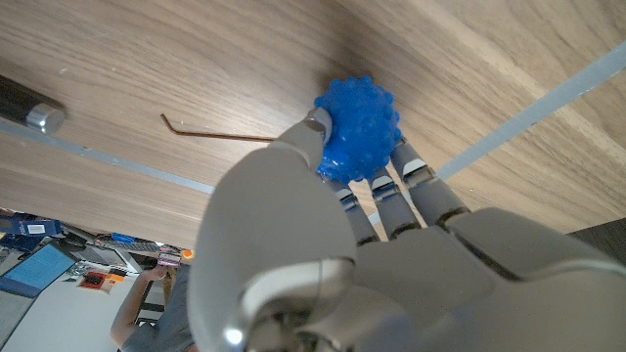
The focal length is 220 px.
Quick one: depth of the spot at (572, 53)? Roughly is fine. 111 millimetres
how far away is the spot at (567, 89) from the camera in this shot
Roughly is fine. 126 millimetres
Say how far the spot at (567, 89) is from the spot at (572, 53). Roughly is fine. 23 millimetres
